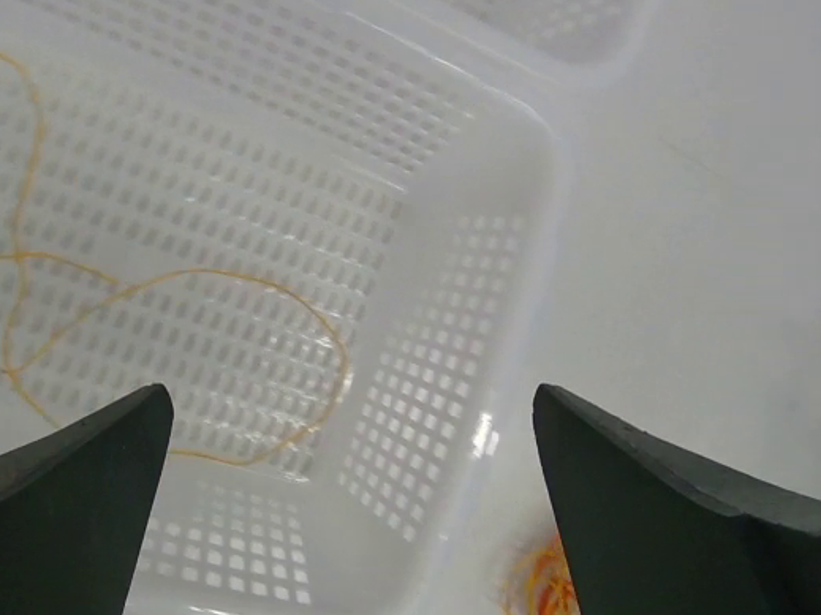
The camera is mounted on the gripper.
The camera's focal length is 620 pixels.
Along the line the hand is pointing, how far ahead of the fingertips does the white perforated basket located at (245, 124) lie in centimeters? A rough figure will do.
22 cm.
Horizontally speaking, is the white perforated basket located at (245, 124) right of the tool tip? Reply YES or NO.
NO.
